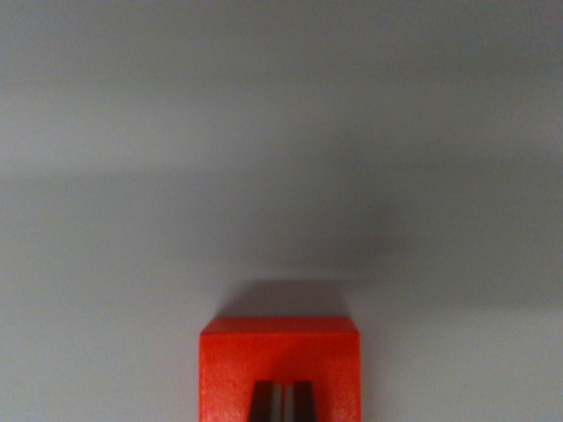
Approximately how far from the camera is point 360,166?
0.543 feet

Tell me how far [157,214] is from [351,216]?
6.0 cm

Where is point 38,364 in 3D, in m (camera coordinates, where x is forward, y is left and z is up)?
(0.167, 0.076, -0.045)

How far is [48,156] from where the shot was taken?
166mm

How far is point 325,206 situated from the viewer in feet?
0.544

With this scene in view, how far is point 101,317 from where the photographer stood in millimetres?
167

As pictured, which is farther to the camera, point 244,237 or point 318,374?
point 244,237

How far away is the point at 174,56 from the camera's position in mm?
165

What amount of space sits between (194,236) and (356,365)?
0.062m

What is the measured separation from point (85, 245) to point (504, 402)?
0.137 meters

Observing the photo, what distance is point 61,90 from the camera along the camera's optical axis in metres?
0.166

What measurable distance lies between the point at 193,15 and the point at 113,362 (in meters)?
0.109

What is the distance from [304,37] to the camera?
165mm

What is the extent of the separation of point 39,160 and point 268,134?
0.233ft

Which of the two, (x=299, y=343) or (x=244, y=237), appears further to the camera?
(x=244, y=237)

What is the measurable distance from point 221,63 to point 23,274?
0.089 m

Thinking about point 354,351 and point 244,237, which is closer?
point 354,351

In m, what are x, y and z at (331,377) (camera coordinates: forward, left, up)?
(0.146, -0.012, -0.044)

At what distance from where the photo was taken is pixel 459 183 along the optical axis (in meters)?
0.165

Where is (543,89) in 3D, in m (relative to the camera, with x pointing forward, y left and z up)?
(0.164, -0.078, 0.039)

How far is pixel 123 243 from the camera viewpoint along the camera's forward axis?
16.7cm
